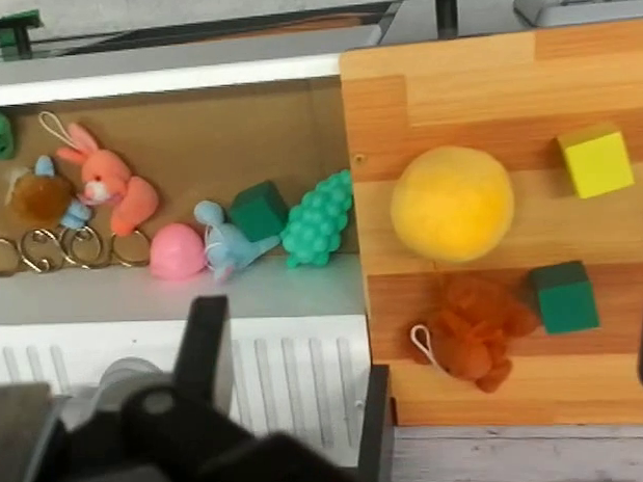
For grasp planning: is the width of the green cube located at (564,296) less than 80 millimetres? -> yes
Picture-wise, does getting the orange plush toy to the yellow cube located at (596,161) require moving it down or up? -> up
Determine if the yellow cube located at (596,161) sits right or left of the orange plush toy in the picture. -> right
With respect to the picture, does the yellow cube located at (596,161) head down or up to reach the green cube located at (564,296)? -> down
